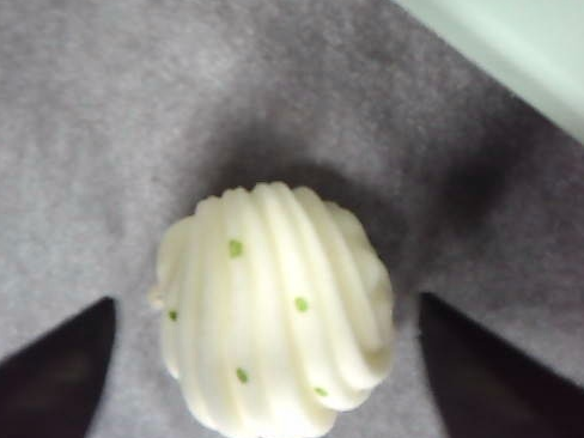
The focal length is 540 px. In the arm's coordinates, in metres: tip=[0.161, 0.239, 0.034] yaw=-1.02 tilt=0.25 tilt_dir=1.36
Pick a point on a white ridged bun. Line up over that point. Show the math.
White ridged bun: at (274, 311)
Spot straight below the gripper: (270, 313)
Offset right in the image ≈ 0.004 m
Offset up in the image ≈ 0.009 m
Image right, in the arm's axes = (cos(yaw), sin(yaw)) = (cos(-1.02), sin(-1.02)) = (0.523, -0.852)
Image up, in the arm's axes = (-sin(yaw), cos(yaw)) = (0.852, 0.523)
Move = offset right * image right + offset up * image up = 0.004 * (0.523, -0.852) + 0.009 * (0.852, 0.523) = (0.010, 0.001) m
Goal = tip + move = (0.161, 0.239) + (0.010, 0.001) = (0.171, 0.240) m
Distance to move = sqrt(0.010^2 + 0.001^2) = 0.010 m
Lined up before moving (within 0.02 m)? 0.010 < 0.02, so yes
